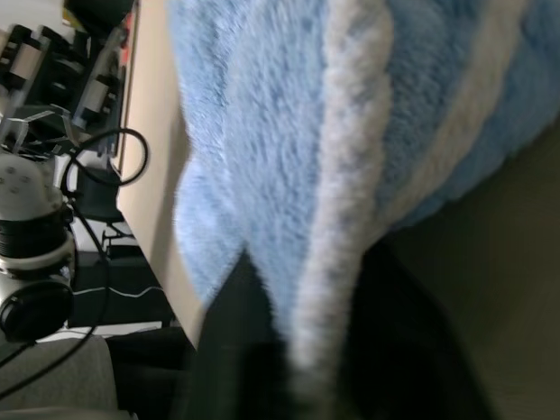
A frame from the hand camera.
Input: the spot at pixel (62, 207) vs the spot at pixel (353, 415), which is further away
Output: The spot at pixel (62, 207)
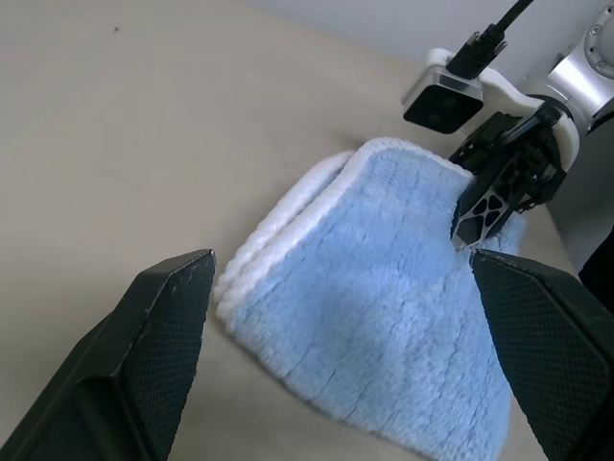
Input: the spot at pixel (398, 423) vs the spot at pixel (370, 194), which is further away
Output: The spot at pixel (370, 194)
